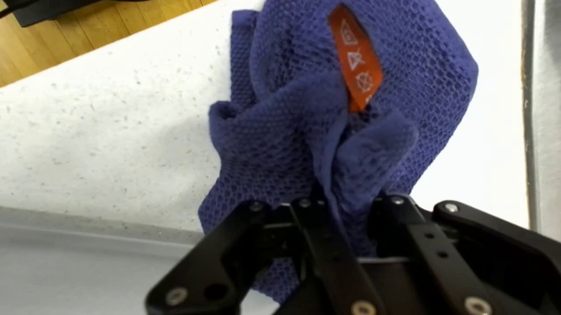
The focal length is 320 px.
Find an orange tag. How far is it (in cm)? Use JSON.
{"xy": [361, 67], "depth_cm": 14.8}
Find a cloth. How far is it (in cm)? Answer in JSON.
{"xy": [291, 140], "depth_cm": 14.5}
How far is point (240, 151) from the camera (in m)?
0.148
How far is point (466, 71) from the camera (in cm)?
15.2
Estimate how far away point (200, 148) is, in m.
0.209
